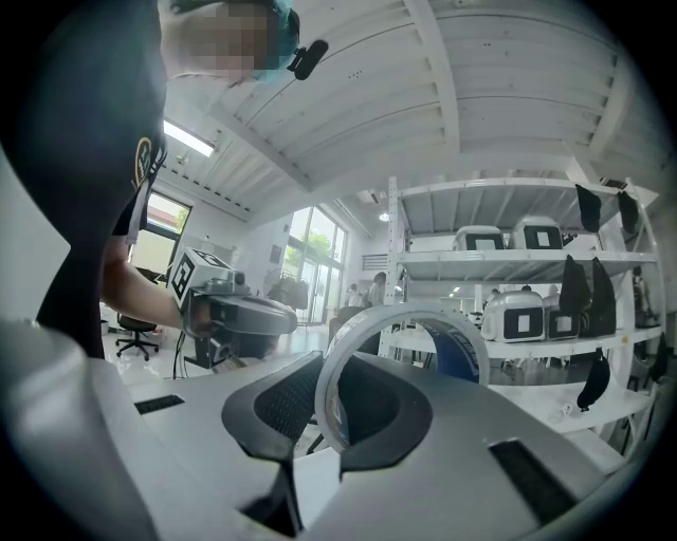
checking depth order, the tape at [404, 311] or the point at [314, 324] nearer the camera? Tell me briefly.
The tape at [404, 311] sits closer.

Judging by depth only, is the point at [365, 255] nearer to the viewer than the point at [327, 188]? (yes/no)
No.

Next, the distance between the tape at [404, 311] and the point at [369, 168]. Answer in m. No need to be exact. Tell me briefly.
I'd say 2.1 meters.

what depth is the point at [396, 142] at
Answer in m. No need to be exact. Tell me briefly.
The point at [396, 142] sits about 1.4 meters away.

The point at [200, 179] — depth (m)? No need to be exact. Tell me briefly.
Estimated at 2.0 meters.

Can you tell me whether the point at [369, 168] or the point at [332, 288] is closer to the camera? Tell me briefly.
Looks like the point at [369, 168].

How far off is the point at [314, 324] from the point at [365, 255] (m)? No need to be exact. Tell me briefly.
About 3.2 meters apart.

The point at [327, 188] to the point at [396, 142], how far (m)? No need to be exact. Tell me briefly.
Looks like 1.1 meters.

